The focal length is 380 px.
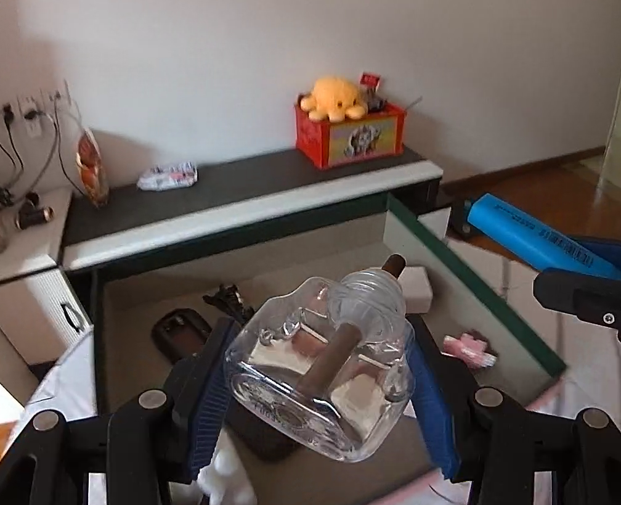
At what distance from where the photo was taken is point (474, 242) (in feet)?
4.943

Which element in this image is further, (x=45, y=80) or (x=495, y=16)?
(x=495, y=16)

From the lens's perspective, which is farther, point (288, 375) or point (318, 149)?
point (318, 149)

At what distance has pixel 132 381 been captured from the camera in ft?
0.832

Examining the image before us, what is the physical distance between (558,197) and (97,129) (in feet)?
7.735

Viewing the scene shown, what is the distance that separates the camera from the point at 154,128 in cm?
108.7

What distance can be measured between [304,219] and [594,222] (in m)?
2.162

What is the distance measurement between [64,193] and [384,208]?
3.536ft

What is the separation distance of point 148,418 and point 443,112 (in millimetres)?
1708

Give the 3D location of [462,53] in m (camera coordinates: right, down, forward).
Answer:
(0.658, -0.849, 1.384)

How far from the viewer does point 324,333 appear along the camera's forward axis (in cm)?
11.9

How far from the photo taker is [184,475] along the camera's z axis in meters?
0.064

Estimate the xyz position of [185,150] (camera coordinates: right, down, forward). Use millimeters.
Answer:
(-415, -330, 1171)

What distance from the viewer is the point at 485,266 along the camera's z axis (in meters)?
0.360

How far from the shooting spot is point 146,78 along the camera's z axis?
38.66 inches

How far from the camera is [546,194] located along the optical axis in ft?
6.402

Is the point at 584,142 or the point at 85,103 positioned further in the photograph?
the point at 584,142

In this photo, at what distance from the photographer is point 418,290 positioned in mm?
306

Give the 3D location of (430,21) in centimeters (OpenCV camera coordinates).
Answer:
(47.5, -90.2, 123.8)

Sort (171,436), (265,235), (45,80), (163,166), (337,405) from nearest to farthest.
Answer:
1. (171,436)
2. (337,405)
3. (265,235)
4. (45,80)
5. (163,166)

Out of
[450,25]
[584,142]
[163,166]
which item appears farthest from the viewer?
[584,142]

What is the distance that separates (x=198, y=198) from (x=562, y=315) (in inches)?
37.89

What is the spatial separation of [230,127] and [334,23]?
1.673 feet
